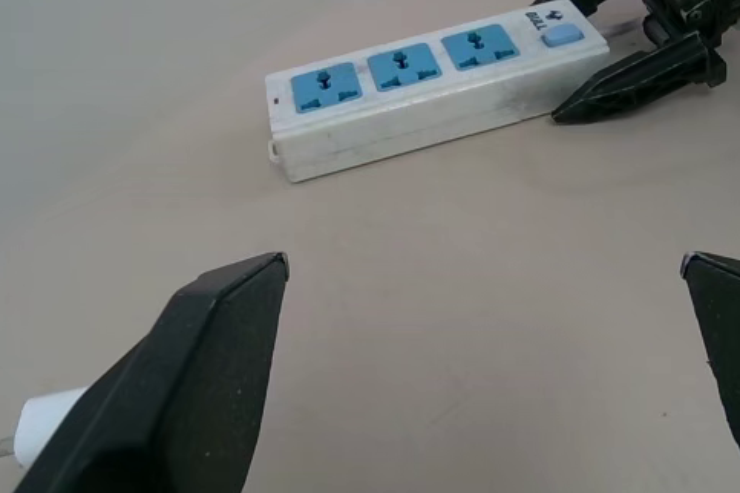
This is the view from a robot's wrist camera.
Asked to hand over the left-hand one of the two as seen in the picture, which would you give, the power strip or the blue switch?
The power strip

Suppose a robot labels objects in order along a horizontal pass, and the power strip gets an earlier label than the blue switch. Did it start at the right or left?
Left

